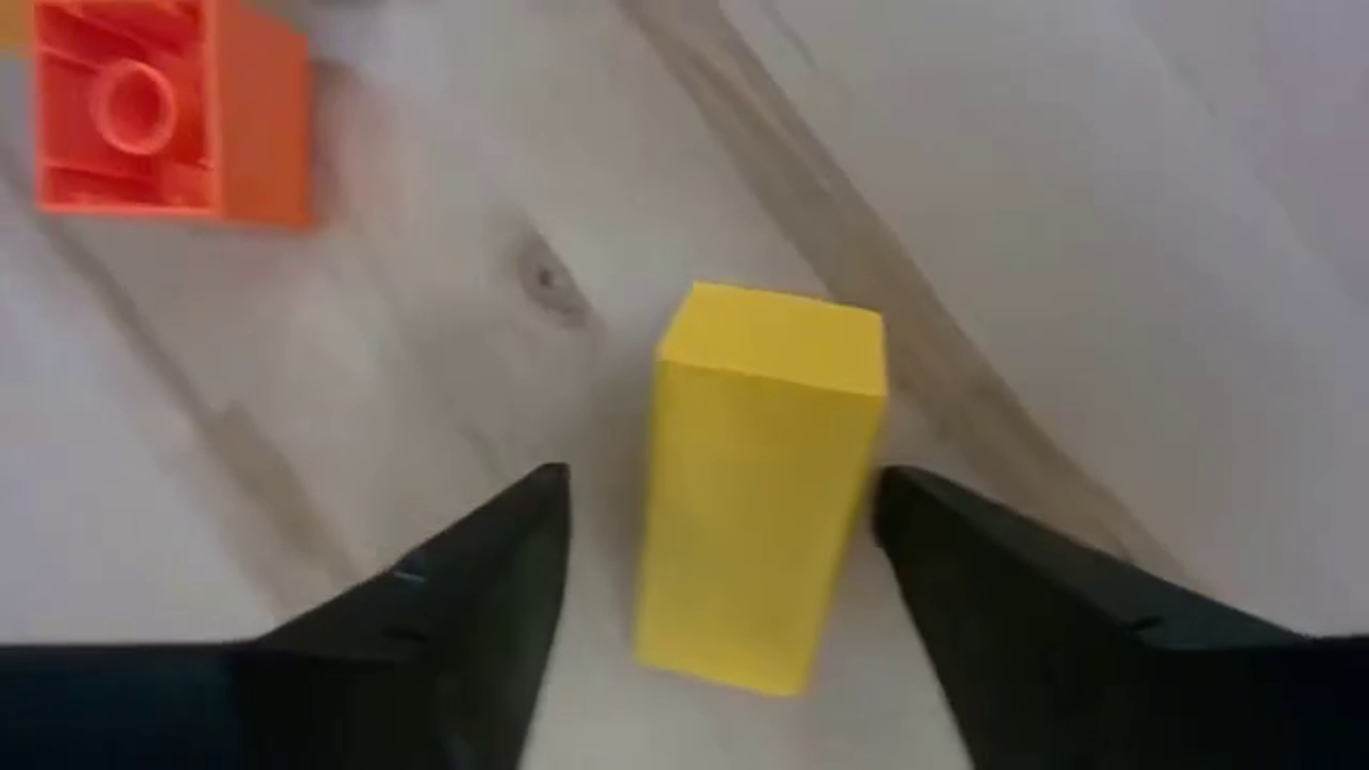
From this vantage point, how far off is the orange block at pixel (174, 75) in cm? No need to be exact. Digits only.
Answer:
10
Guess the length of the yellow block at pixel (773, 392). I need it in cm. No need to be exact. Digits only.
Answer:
5
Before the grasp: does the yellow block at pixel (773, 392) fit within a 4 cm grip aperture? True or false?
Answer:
true
